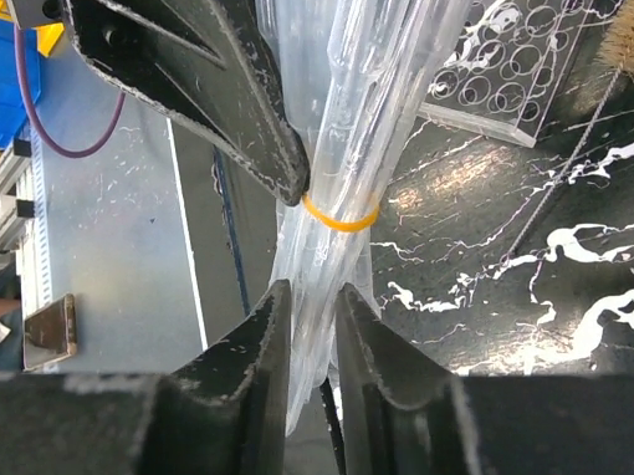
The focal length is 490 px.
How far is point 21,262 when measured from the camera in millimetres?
769

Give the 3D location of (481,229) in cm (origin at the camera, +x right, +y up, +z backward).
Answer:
(9.4, 0.5, -27.8)

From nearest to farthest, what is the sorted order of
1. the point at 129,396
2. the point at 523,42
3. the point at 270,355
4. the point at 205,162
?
the point at 129,396 < the point at 270,355 < the point at 523,42 < the point at 205,162

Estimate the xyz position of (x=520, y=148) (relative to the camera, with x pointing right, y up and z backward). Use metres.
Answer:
(0.112, 0.049, -0.266)

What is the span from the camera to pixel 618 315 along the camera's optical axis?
0.757 ft

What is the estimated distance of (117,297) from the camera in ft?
1.817

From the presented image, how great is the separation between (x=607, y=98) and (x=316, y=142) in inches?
7.67

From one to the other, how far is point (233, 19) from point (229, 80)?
0.013m

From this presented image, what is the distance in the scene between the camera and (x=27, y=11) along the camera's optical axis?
13.5 centimetres

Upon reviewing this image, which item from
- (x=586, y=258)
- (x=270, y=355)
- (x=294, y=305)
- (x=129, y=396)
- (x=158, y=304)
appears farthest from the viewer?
(x=158, y=304)

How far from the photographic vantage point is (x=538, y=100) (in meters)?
0.259

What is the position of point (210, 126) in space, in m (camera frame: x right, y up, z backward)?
(-0.028, 0.029, -0.126)

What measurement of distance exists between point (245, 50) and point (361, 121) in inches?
1.17

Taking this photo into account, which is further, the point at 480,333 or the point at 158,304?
the point at 158,304

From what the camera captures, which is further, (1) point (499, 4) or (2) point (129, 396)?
(1) point (499, 4)

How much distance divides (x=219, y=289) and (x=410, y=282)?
0.190 meters

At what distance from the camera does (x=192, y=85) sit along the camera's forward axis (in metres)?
0.125

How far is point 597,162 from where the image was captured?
0.241m

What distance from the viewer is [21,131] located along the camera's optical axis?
81.8 centimetres

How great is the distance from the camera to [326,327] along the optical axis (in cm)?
14.9

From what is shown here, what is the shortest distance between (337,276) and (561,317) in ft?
0.541

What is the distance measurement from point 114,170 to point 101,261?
110 mm

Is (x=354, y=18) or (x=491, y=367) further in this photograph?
(x=491, y=367)
